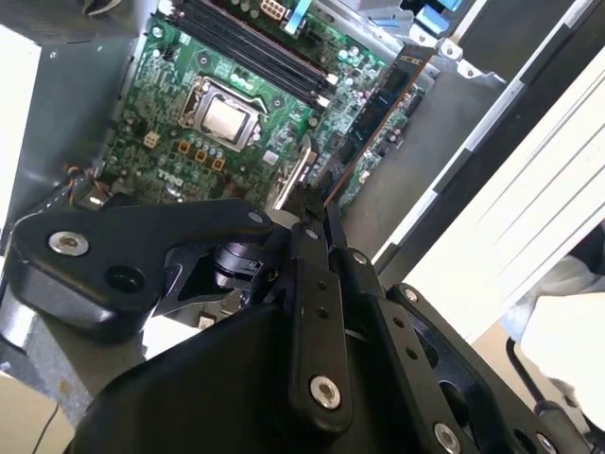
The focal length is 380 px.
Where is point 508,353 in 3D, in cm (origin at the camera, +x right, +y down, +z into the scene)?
(57.8, 35.5, 103.6)

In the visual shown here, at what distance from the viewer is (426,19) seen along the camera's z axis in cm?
19.9

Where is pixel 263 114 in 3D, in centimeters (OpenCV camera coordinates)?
(-3.7, -10.7, 35.8)

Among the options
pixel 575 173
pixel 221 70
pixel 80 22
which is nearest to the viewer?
pixel 80 22

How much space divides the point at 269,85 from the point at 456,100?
165 millimetres

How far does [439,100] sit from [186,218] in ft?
0.990

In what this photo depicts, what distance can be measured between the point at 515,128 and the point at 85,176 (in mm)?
347

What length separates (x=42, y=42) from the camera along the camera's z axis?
205mm

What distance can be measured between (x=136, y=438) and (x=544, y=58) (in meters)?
0.248

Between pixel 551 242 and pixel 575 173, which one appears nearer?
pixel 575 173

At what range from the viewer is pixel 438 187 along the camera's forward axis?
9.41 inches

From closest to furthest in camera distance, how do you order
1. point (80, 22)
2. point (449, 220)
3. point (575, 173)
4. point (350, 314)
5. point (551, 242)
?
1. point (350, 314)
2. point (449, 220)
3. point (80, 22)
4. point (575, 173)
5. point (551, 242)

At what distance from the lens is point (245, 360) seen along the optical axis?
2.76 inches

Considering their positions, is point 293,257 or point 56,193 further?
point 56,193

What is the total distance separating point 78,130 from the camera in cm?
30.0

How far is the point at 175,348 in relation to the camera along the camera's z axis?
2.63 inches

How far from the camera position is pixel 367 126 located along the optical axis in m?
0.151

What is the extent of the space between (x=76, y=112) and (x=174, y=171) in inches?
4.66

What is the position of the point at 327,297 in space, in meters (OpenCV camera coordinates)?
(0.006, 0.017, 0.088)

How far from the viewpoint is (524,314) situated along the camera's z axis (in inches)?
30.59

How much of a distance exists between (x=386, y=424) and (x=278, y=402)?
22mm

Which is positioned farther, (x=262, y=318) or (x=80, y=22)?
(x=80, y=22)

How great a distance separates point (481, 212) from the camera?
0.436m
